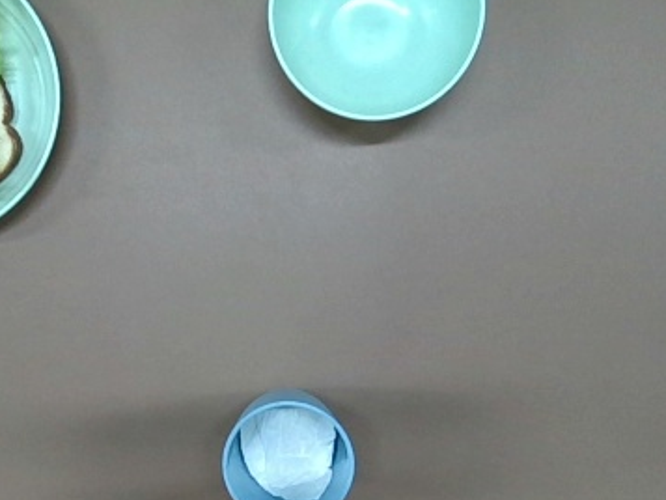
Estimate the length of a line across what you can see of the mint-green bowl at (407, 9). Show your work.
Real span ~ 13.5 cm
Endpoints: (269, 9), (484, 9)
Apparent span = 484 - 269 = 215 px
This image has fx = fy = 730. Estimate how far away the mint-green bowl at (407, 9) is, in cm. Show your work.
Distance from the camera = focal length * real span / apparent span = 730 * 13.5 / 215 = 45.8 cm
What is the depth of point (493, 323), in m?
0.524
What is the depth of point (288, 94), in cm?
51.2
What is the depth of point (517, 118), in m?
0.507
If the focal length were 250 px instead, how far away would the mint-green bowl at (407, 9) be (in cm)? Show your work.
Distance from the camera = focal length * real span / apparent span = 250 * 13.5 / 215 = 15.7 cm
